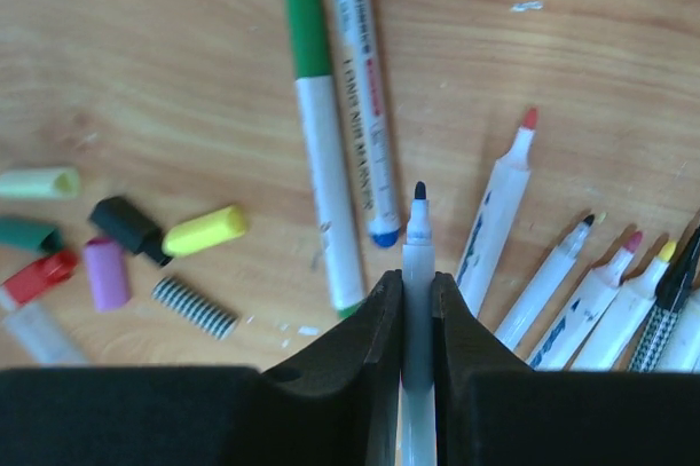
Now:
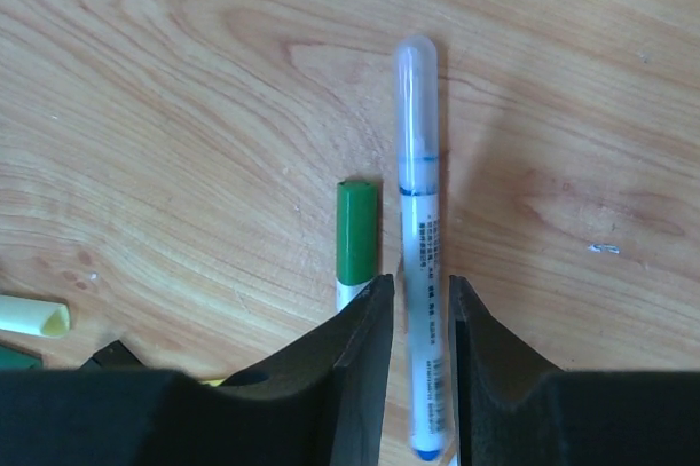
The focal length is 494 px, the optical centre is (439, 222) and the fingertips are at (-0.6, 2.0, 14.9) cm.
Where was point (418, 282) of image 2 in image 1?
[362, 78]
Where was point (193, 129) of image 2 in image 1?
out of view
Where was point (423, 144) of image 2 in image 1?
out of view
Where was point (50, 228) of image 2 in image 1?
[49, 97]
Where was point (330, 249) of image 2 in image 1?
[287, 61]
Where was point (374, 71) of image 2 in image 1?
out of view
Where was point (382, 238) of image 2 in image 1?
[330, 40]
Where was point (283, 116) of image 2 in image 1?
out of view
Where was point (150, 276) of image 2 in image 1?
[140, 125]
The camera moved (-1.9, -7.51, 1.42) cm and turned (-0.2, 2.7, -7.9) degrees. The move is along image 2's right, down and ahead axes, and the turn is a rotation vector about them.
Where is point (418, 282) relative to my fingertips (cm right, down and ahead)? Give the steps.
Match in image 1: (362, 78)
Lens distortion: small
Without the rotation = (362, 78) rotated by (0.2, -2.7, 7.9) degrees = (359, 64)
Shift in y = 64 - 282 = -218 px
Pixels from centre = 64 - 222 = -158 px
Depth = (focal length * move down - pixels from centre * move ahead) / shift = (494 * (-7.51) - (-158) * 1.42) / (-218) = (-3709.94 - (-224.36)) / (-218) = -3485.58 / (-218) = 16.0 cm
Right of the camera = (x - centre x) * depth / focal length = (418 - 439) * 16.0 / 494 = -0.7 cm
Down from the camera = (y - centre y) * depth / focal length = (282 - 222) * 16.0 / 494 = 1.9 cm
Offset = (right, down, depth) - fingertips = (-0.7, 1.9, 16.0) - (-0.6, 2.0, 14.9) = (-0.1, -0.1, 1.1) cm
Between the fingers? maybe
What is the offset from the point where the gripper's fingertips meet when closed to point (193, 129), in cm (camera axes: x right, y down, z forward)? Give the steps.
Match in image 1: out of view, so can't triangulate
Depth ≈ 15.7 cm
Right of the camera = (x - centre x) * depth / focal length = (193 - 439) * 15.7 / 494 = -7.8 cm
Down from the camera = (y - centre y) * depth / focal length = (129 - 222) * 15.7 / 494 = -3.0 cm
Offset = (right, down, depth) - fingertips = (-7.8, -3.0, 15.7) - (-0.6, 2.0, 14.9) = (-7.2, -5.0, 0.8) cm
Between the fingers? no
